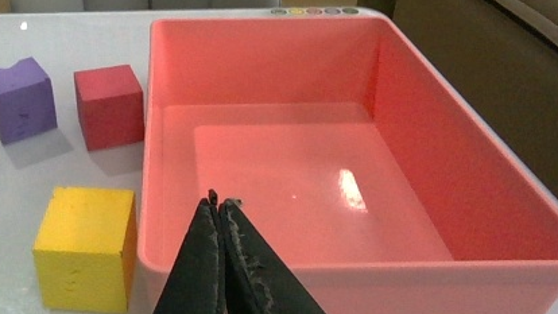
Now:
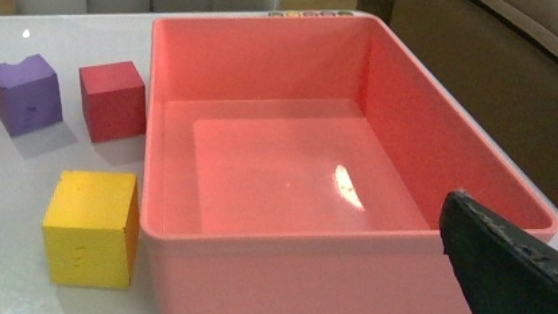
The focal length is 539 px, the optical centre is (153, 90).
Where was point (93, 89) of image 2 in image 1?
[88, 95]
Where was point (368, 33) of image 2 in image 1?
[377, 33]
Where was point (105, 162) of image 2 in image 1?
[102, 172]
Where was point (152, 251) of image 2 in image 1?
[151, 283]
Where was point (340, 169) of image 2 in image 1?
[348, 179]
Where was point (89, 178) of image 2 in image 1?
[83, 195]
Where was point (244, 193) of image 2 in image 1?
[248, 206]
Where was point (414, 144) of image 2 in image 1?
[427, 155]
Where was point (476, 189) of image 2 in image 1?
[497, 207]
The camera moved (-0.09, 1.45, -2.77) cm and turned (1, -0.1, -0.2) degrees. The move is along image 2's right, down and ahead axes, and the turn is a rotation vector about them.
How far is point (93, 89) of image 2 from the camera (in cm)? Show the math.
Match in image 1: (88, 95)
Lens distortion: small
Without the rotation = (88, 95) rotated by (-1, 0.1, 0.2) degrees = (89, 104)
Disparity in y = 104 - 89 = 15 px
Pixels from centre = 104 - 90 = 14 px
Depth = (focal length × move down - pixels from centre × move ahead) / disparity = (539 × 1.45 - 14 × (-2.77)) / 15 = (781.55 - (-38.78)) / 15 = 820.33 / 15 = 54.7 cm
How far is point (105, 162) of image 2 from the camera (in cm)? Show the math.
Match in image 1: (102, 172)
Lens distortion: small
Without the rotation = (102, 172) rotated by (-1, 0.1, 0.2) degrees = (103, 181)
Disparity in y = 181 - 162 = 19 px
Pixels from centre = 181 - 90 = 91 px
Depth = (focal length × move down - pixels from centre × move ahead) / disparity = (539 × 1.45 - 91 × (-2.77)) / 19 = (781.55 - (-252.07)) / 19 = 1033.62 / 19 = 54.4 cm
